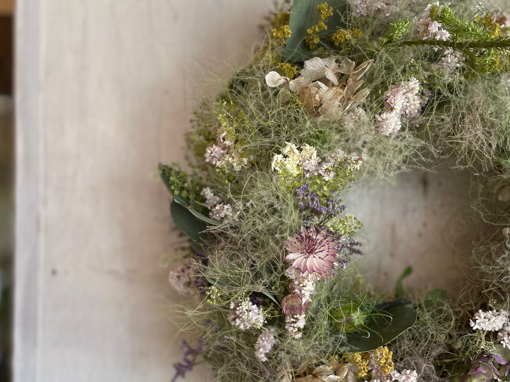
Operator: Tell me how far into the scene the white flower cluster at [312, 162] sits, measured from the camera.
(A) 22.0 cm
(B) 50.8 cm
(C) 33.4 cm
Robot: C
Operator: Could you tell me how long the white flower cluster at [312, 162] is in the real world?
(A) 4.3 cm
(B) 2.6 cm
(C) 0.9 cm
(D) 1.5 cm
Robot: A
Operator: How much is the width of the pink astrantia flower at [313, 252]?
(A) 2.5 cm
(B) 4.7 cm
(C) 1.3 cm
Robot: A
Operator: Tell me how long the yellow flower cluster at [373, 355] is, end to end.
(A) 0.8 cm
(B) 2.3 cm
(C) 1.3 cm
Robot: B
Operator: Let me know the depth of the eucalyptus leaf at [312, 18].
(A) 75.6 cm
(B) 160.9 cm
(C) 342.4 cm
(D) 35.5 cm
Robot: D
